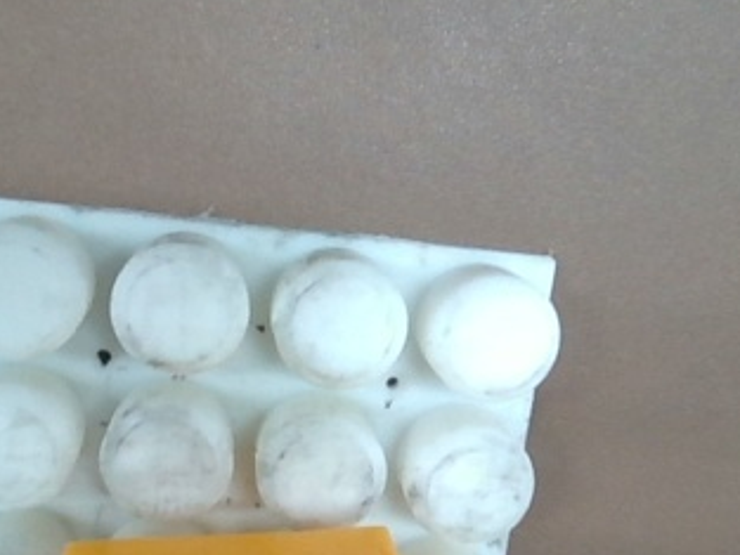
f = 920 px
Question: What depth does the camera see point [523, 310] at (m)? Tell me briefly.
Answer: I'd say 0.186 m.

Question: What is the distance between the camera and point [414, 135] (m)? Tell me briefly.
Answer: Point [414, 135] sits about 0.201 m away.

Question: the depth at point [518, 513] (m)? Tell me briefly.
Answer: Depth: 0.194 m.

Question: Estimate the distance that separates point [414, 135] and point [43, 532]. (Unit: m) Tell me briefly.
Answer: Around 0.116 m, point to point.

Question: Depth to point [660, 187], please. (Unit: m) Tell me briefly.
Answer: Approximately 0.211 m.

Question: How far off is point [436, 468] from whoever took this picture (m)? Tell me briefly.
Answer: Depth: 0.191 m.

Question: What's the camera's distance to point [117, 216] (m)? Tell me briefly.
Answer: 0.189 m, roughly.

Question: Give the depth of point [43, 532] relative to the camera. (Unit: m) Tell me briefly.
Answer: It's about 0.185 m away.

